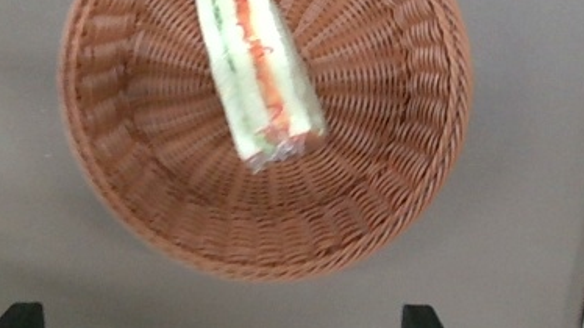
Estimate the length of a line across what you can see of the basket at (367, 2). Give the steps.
Real size ≈ 29.0 cm
Edge pixels: (60, 78), (470, 78)
Apparent size = 470 - 60 = 410 px
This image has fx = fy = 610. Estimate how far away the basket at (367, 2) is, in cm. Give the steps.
Distance = focal length * real size / apparent size = 610 * 29.0 / 410 = 43.1 cm
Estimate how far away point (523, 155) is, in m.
0.492
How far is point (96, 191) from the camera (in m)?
0.456
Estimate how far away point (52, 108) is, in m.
0.497
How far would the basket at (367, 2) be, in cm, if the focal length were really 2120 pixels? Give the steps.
Distance = focal length * real size / apparent size = 2120 * 29.0 / 410 = 150.0 cm
